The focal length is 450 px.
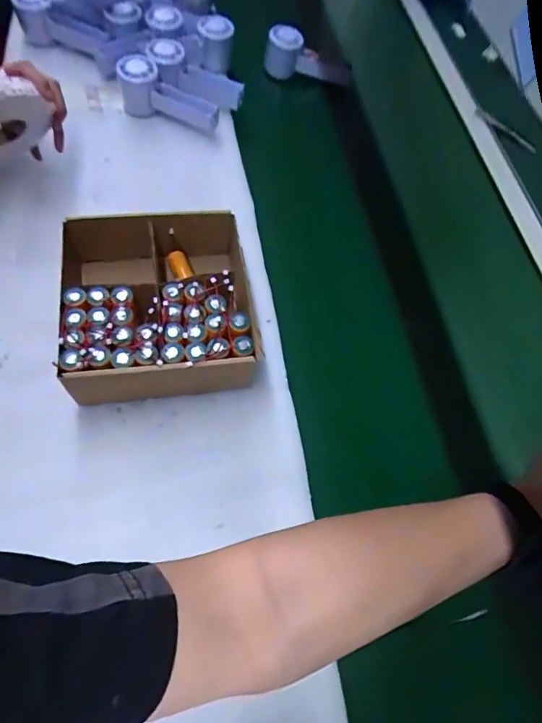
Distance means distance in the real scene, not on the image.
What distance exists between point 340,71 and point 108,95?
392 mm

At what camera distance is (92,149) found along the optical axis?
0.591 meters

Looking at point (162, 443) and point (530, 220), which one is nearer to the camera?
point (162, 443)

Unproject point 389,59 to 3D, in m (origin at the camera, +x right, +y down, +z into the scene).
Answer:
(0.207, -0.528, 0.780)

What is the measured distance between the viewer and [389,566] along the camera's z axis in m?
0.257

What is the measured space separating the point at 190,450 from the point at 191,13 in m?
0.713

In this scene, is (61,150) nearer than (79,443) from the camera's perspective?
No

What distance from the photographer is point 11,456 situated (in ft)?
1.442

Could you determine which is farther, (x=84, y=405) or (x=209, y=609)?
(x=84, y=405)

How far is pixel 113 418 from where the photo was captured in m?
0.463

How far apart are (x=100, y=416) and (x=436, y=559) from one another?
343mm

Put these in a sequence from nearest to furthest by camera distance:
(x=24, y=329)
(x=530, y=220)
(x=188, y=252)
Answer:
1. (x=24, y=329)
2. (x=188, y=252)
3. (x=530, y=220)

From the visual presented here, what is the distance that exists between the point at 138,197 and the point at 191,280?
315 millimetres

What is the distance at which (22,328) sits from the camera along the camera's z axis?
1.617 ft

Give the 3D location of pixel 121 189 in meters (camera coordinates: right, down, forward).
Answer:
(-0.227, -0.260, 0.675)

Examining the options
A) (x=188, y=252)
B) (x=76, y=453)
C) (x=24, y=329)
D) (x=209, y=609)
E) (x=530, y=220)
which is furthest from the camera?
(x=530, y=220)

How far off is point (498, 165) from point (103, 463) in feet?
2.489

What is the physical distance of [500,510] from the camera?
33.1 cm

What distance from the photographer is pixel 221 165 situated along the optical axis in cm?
72.5

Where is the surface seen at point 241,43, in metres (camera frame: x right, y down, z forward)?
(-0.049, -0.517, 0.724)

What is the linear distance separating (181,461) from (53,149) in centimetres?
43.3

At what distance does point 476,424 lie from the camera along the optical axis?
1.920ft

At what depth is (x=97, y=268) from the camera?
1.801 ft
